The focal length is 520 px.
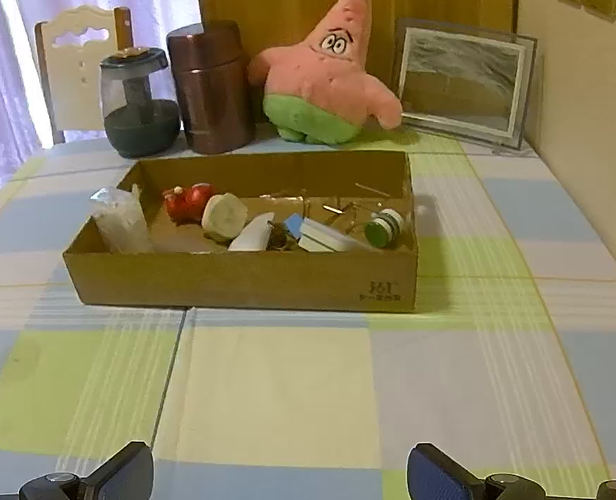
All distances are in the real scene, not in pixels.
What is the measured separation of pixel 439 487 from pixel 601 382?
0.359 m

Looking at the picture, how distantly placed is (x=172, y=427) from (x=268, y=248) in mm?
206

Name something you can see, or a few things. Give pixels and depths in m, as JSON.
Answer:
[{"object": "shallow cardboard box", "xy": [240, 280], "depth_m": 0.461}, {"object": "green-capped bottle", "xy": [384, 227], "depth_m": 0.533}]

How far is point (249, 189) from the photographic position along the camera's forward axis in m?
0.645

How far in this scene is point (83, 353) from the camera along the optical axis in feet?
1.468

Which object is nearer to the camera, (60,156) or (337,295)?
(337,295)

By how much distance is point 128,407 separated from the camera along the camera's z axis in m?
0.395

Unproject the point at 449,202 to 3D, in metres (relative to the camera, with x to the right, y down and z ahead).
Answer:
(0.171, -0.060, 0.623)

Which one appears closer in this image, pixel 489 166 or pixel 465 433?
pixel 465 433

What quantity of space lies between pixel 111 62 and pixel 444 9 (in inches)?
20.29

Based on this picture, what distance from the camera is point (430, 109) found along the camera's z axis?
0.779 m

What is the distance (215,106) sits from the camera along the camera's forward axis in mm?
748

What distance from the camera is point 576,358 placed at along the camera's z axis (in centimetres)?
40.6

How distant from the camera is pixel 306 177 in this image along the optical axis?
62.9cm

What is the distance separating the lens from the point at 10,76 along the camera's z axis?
61.25 inches

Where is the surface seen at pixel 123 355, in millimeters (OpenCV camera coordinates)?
(-165, 92, 444)

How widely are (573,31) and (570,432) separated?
50.1 cm

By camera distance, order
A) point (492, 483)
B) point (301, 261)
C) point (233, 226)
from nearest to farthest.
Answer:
1. point (492, 483)
2. point (301, 261)
3. point (233, 226)
